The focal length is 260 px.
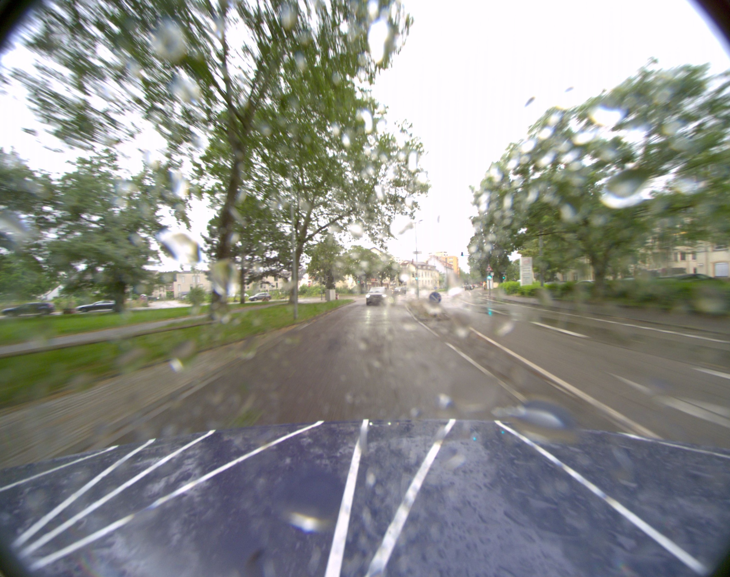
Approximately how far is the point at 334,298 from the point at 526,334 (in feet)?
65.3

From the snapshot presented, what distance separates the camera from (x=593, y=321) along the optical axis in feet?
37.8

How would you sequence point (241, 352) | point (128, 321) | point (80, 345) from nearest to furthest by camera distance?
point (241, 352)
point (80, 345)
point (128, 321)

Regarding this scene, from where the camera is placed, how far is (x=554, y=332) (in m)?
8.96

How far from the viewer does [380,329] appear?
10480 mm

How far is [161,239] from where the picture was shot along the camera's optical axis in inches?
1302

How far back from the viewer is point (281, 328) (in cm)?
1015

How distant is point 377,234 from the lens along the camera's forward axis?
70.1ft

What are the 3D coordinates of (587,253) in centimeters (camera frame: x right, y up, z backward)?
(1403, 241, -1626)

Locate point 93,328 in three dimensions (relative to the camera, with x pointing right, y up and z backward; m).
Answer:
(-11.52, -1.58, -10.82)

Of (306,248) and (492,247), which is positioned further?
(492,247)

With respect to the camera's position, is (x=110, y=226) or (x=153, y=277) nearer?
(x=110, y=226)

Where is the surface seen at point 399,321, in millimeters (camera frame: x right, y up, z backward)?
(1642, -1455, -12579)

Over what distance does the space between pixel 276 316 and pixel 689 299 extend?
18817 millimetres

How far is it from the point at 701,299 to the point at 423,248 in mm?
19799

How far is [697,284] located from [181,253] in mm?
44452

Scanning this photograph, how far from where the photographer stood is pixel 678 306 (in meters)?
11.9

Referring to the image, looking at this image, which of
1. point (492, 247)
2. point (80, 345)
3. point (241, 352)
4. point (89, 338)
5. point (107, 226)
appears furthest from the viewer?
point (492, 247)

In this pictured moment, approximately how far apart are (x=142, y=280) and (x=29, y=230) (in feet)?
30.8

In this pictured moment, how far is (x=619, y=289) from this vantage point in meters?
15.6

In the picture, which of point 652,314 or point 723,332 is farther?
point 652,314

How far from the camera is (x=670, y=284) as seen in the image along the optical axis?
12.4 m

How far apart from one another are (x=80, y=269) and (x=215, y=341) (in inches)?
1144
